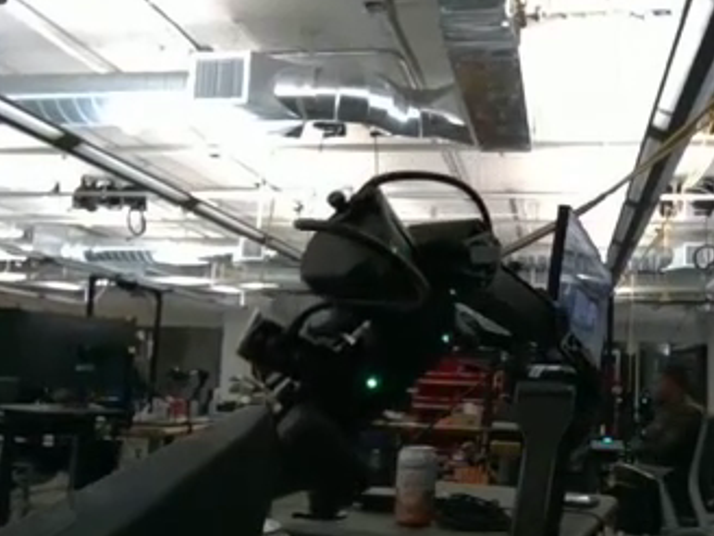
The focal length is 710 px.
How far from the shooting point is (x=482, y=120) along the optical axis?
3.71 meters

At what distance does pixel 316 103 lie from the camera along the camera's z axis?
3.78 metres

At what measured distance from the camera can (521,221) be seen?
5181 millimetres

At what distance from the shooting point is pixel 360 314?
472 mm

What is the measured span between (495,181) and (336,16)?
177.3cm

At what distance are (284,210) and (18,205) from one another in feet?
6.04

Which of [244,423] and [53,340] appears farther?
[53,340]

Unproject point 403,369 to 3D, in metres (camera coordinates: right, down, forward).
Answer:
(0.033, 0.070, 0.483)

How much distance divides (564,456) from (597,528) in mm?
679

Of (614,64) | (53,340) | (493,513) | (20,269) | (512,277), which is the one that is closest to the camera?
(512,277)

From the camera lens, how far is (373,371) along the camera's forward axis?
47.9 centimetres

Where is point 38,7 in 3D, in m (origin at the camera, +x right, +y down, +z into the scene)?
(-1.548, -1.277, 3.835)

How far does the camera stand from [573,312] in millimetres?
1059

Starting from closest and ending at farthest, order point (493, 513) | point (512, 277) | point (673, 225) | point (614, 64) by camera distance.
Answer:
1. point (512, 277)
2. point (493, 513)
3. point (614, 64)
4. point (673, 225)

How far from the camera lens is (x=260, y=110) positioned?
3.83 meters

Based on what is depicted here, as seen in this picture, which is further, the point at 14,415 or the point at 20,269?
the point at 20,269

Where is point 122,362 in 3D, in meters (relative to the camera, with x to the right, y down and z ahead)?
(-1.248, 0.523, 4.027)

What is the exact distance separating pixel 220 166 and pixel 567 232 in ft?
13.80

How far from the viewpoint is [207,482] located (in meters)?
0.09

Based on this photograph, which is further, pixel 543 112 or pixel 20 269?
pixel 20 269

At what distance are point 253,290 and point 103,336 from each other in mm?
1455

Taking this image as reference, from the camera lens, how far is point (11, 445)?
3770 mm

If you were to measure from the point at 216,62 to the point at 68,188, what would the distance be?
6.613 ft
